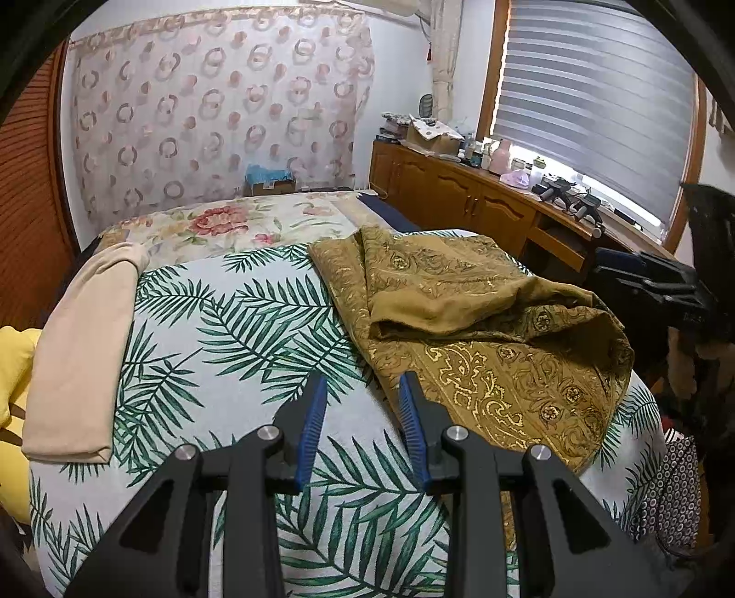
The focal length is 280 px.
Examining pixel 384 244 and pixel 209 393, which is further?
pixel 384 244

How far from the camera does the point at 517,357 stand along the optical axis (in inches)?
9.42

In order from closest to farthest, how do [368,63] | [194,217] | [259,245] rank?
[259,245] < [194,217] < [368,63]

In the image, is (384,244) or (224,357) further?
(384,244)

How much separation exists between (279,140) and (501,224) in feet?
5.128

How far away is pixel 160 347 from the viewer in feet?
0.708

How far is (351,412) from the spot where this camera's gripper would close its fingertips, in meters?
0.088

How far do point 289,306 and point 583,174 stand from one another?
5.780 feet

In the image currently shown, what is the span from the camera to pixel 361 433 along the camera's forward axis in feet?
0.630

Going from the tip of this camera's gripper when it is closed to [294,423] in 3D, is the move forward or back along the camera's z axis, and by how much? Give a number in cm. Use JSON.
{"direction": "back", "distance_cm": 4.7}

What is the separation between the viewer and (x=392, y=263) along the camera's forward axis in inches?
12.33

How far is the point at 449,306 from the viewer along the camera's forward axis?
9.90 inches

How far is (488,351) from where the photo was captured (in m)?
0.245

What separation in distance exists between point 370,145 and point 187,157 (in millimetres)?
1412

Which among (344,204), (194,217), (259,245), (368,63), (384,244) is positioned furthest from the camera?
(368,63)

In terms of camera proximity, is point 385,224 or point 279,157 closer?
point 385,224

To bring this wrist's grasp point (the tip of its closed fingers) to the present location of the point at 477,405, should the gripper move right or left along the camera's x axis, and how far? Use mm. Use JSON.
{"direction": "right", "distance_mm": 87}

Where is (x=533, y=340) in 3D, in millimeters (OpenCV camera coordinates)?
(176, 36, 257)

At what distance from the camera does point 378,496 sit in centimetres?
15.6

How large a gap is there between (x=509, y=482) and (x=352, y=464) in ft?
0.443

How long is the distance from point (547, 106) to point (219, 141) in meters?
2.152

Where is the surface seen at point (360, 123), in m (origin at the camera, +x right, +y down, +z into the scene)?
(-0.034, -1.428, 1.885)

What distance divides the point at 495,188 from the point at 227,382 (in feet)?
4.801

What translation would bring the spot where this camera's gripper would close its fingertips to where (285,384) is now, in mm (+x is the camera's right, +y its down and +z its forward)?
(-63, 28, 85)

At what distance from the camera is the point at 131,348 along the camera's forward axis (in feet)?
0.673

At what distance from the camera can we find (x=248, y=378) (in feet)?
0.703

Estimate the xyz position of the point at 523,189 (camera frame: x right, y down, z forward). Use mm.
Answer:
(849, -622, 1247)
